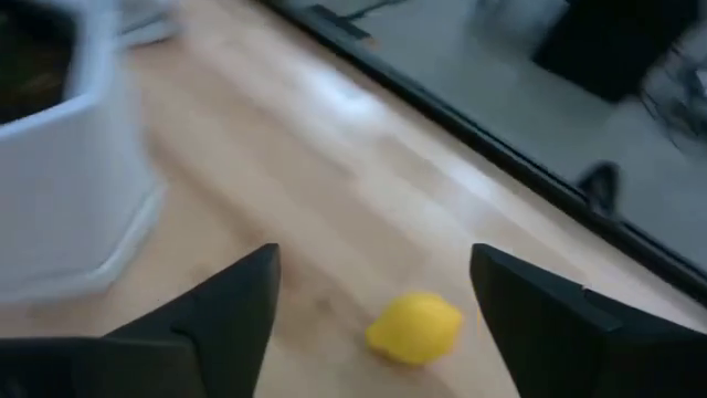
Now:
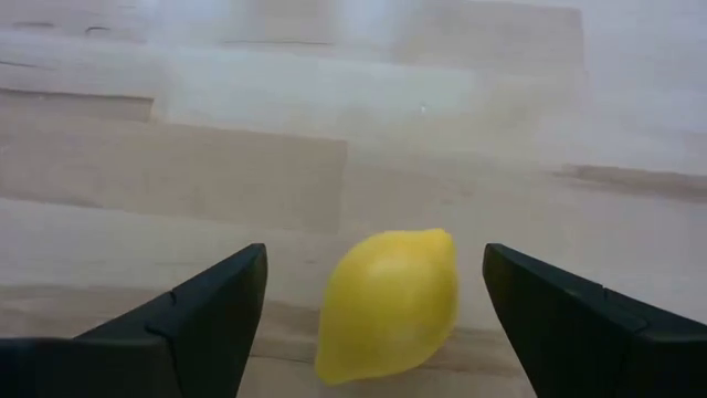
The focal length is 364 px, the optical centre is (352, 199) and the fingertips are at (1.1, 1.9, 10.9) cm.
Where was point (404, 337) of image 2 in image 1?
[418, 341]
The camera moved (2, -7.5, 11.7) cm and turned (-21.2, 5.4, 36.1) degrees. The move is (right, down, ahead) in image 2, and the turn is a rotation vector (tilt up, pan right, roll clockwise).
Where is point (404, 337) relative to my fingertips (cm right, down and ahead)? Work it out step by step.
Same point in image 1: (418, 341)
Lens distortion: small
With the camera's turn undone = (418, 341) rotated by (21.2, -5.4, -36.1) degrees = (409, 156)
Disparity in y = 156 − 337 = -181 px
Pixels from centre = 156 − 199 = -43 px
Depth = (focal length × move down − pixels from centre × move ahead) ÷ disparity = (364 × (-7.5) − (-43) × 11.7) ÷ (-181) = (-2730 − (-503.1)) ÷ (-181) = -2226.9 ÷ (-181) = 12.3 cm
Right of the camera = (x − centre x) × depth ÷ focal length = (404 − 352) × 12.3 ÷ 364 = 1.8 cm
Down from the camera = (y − centre y) × depth ÷ focal length = (337 − 199) × 12.3 ÷ 364 = 4.7 cm
From the fingertips = (right, down, depth) − fingertips = (1.8, 4.7, 12.3) − (1.1, 1.9, 10.9) = (0.7, 2.8, 1.4) cm
If I closed now, would that point be between the fingertips? no
